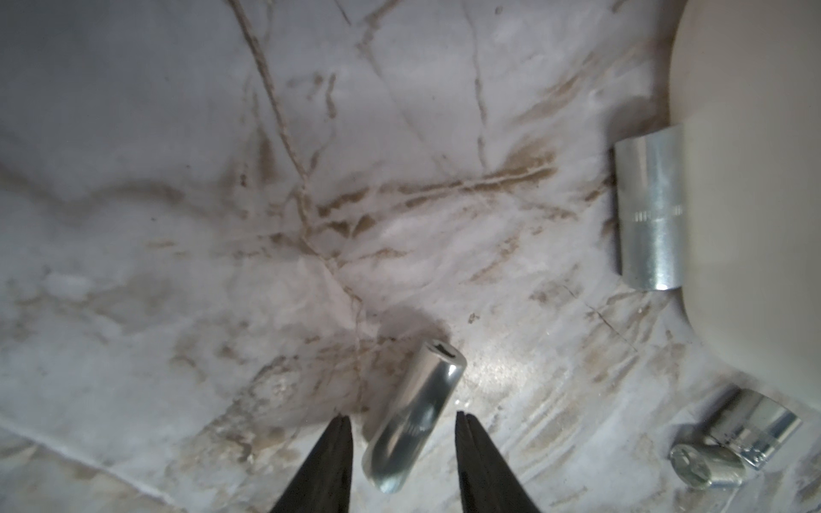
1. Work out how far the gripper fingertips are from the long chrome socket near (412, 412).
7 mm.
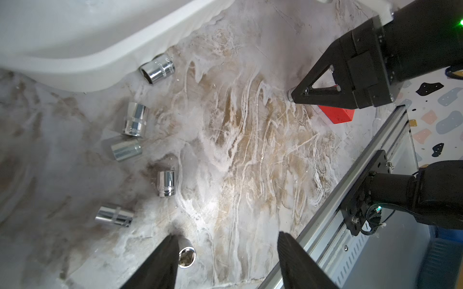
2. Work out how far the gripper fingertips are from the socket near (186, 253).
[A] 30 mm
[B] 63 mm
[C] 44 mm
[B]
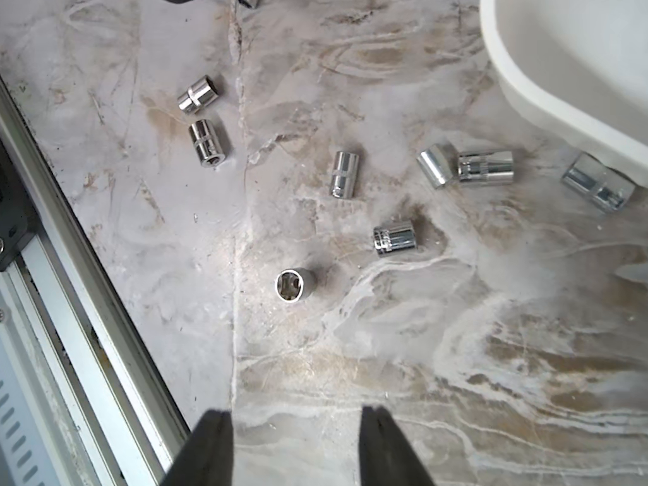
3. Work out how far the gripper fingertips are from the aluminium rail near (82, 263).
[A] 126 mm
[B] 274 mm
[B]
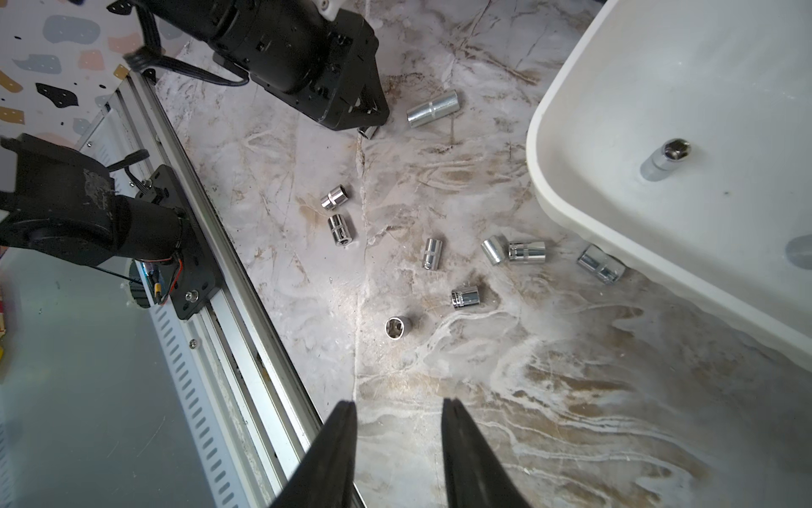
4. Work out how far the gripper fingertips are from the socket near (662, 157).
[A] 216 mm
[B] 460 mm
[A]
